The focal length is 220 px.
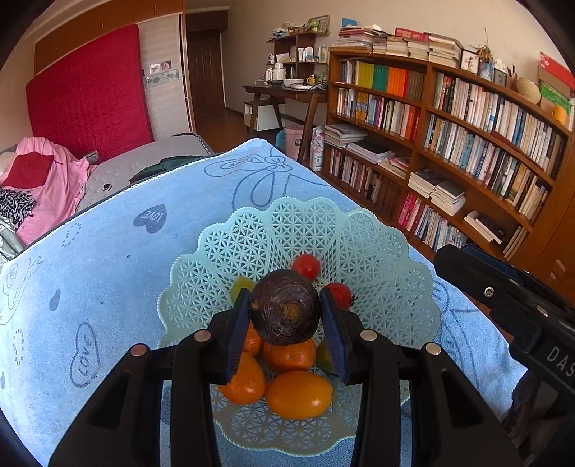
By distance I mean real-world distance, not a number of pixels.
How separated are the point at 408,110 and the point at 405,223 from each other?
75.2 cm

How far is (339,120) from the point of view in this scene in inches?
61.03

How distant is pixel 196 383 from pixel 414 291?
16.7cm

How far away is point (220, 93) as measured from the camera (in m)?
4.340

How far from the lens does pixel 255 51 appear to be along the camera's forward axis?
2533 mm

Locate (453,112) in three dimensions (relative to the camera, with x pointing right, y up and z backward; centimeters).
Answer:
(88.6, 65.8, -76.8)

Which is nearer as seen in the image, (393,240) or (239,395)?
(239,395)

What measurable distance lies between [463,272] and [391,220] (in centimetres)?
149.7

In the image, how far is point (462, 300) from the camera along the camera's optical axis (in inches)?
7.80

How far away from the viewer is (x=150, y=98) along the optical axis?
2155mm

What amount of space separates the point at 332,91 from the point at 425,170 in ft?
3.008

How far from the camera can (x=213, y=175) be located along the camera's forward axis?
39.1 centimetres

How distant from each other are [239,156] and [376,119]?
4.061ft

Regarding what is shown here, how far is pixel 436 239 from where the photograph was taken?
45.68 inches

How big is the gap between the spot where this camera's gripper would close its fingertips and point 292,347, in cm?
4.6

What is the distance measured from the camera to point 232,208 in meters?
0.310

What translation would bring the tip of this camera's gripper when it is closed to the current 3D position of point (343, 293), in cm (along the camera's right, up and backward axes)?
(4.9, -1.3, -4.7)

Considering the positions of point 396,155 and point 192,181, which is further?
point 396,155

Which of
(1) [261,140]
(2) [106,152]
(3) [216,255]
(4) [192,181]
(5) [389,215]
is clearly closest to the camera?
(3) [216,255]

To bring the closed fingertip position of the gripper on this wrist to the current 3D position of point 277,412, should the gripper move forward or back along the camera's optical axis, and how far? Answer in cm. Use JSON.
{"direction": "back", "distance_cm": 2.0}

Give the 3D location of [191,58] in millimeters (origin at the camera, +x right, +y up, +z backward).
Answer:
(-2113, 4013, -3389)

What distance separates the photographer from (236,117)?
148.40 inches

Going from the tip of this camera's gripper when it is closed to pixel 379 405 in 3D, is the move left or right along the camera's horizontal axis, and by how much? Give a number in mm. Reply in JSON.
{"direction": "right", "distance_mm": 27}

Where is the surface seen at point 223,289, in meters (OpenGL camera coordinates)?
(-0.060, -0.050, -0.204)

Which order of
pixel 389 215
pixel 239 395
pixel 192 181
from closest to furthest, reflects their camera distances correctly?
pixel 239 395, pixel 192 181, pixel 389 215

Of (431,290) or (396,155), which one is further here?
(396,155)

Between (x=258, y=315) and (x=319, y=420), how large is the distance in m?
0.091
